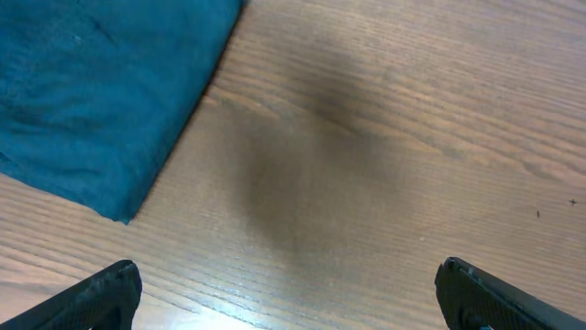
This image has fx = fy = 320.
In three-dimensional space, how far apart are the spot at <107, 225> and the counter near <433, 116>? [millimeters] 317
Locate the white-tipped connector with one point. no white-tipped connector visible
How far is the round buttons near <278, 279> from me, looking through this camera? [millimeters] not in frame
